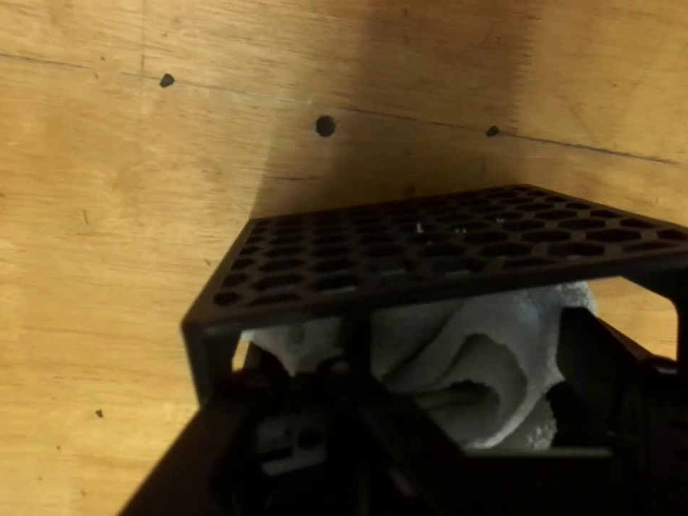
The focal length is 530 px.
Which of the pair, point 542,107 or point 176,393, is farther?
point 176,393

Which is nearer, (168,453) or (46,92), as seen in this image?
(168,453)

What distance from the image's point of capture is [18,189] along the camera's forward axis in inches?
9.42

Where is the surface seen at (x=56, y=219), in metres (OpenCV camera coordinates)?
(-0.128, -0.017, 0.243)

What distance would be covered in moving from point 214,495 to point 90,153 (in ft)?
0.644

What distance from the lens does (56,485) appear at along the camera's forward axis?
10.89 inches

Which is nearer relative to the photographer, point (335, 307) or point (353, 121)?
point (335, 307)

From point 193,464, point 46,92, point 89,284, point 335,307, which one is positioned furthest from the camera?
point 89,284

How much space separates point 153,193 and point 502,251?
0.166 metres

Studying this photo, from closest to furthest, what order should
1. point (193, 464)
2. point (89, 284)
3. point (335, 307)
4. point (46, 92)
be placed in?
point (193, 464) < point (335, 307) < point (46, 92) < point (89, 284)

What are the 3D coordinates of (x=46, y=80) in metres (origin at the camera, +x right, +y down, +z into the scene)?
(-0.124, -0.075, 0.229)

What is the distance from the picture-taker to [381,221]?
20.3 centimetres

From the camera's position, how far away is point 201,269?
25.3 centimetres

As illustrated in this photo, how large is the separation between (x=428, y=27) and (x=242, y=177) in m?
0.106

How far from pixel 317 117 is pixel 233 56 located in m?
0.043

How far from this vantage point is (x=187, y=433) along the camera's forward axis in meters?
0.100

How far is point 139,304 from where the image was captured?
10.06 inches

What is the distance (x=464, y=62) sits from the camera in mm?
235

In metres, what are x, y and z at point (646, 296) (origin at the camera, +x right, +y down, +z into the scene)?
(0.161, 0.020, 0.271)

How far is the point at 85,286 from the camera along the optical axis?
0.252 meters

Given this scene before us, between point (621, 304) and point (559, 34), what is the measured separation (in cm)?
14.1

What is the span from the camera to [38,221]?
0.798ft

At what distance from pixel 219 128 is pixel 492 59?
127mm
